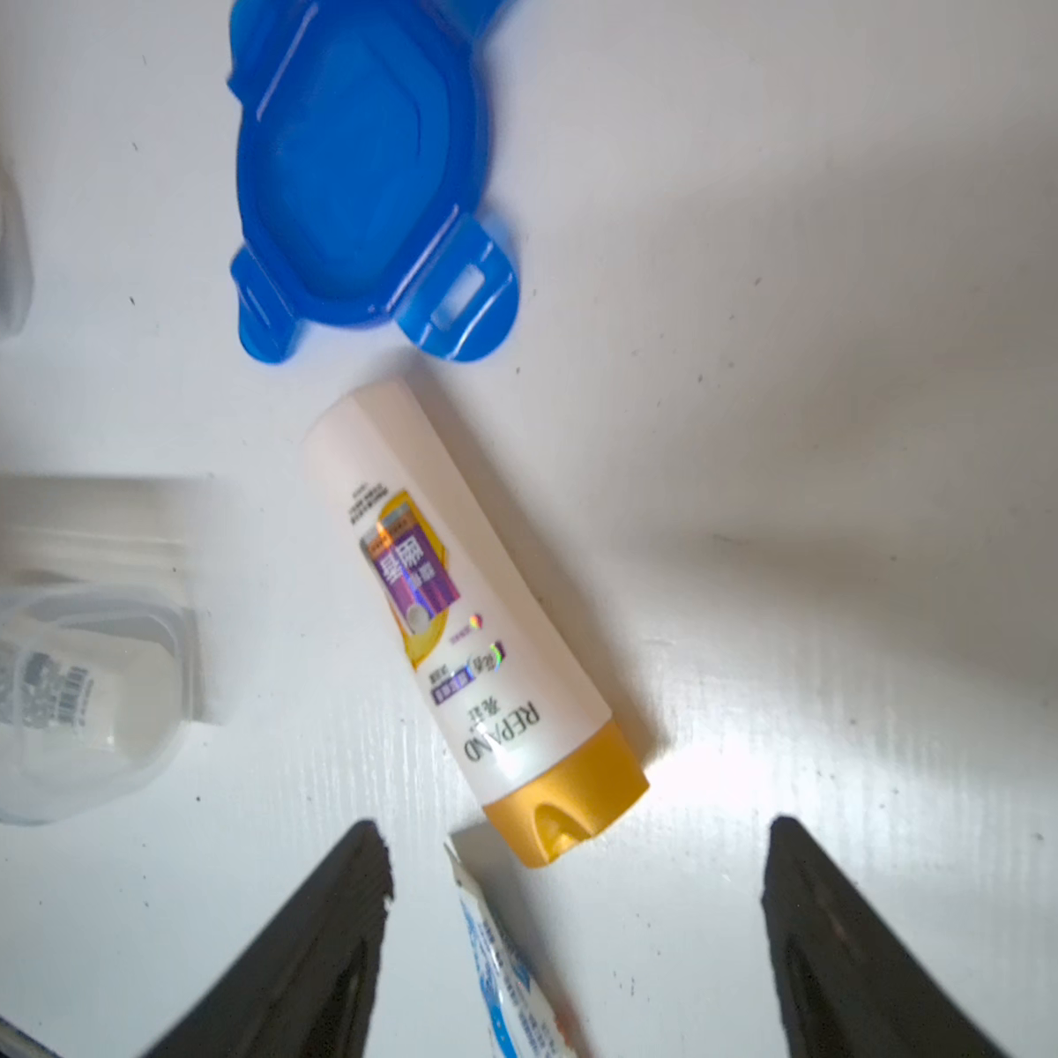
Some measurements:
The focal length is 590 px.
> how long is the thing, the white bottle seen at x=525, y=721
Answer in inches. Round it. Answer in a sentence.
From one end to the other, the white bottle seen at x=525, y=721 is roughly 5 inches.
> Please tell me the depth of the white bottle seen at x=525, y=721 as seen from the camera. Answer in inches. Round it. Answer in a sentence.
From where the picture was taken, the white bottle seen at x=525, y=721 is about 5 inches away.
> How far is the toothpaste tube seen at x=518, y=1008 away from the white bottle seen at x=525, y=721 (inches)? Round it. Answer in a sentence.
The vector from the toothpaste tube seen at x=518, y=1008 to the white bottle seen at x=525, y=721 has a length of 4 inches.
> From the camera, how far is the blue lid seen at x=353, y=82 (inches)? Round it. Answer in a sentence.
The camera is separated from the blue lid seen at x=353, y=82 by 6 inches.
